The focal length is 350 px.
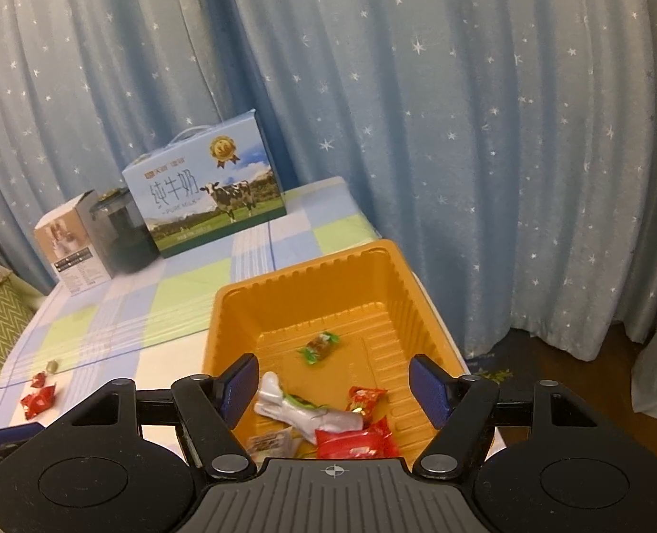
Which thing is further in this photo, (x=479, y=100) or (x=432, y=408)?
(x=479, y=100)

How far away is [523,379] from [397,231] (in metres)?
0.677

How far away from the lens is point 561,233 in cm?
85.7

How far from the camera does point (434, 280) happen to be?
98.7cm

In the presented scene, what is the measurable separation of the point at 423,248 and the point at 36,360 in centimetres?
95.0

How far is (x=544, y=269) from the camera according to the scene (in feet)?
3.150

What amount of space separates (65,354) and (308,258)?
46.7cm

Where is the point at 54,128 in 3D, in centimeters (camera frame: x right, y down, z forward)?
(-86.4, -44.3, 82.0)

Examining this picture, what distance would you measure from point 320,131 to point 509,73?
1.543 feet

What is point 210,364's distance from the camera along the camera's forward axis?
1.035 feet

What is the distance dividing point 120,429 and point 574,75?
951 mm

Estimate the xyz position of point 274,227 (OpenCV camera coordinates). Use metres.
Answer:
(-0.099, -0.072, 0.654)

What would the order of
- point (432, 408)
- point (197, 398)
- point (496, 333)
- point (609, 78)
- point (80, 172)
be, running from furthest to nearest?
1. point (496, 333)
2. point (80, 172)
3. point (609, 78)
4. point (432, 408)
5. point (197, 398)

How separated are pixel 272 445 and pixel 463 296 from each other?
2.839 feet

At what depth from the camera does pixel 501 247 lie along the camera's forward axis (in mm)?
944

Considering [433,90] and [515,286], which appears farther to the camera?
[515,286]

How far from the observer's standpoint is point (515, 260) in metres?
0.994

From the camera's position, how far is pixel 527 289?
40.90 inches

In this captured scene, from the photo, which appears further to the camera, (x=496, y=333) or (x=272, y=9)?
(x=496, y=333)

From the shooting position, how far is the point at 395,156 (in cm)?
79.6

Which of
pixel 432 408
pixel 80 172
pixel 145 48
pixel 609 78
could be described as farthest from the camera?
pixel 80 172

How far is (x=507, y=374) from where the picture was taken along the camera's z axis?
1060mm

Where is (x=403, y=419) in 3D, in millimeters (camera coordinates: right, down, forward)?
(65, 133, 288)
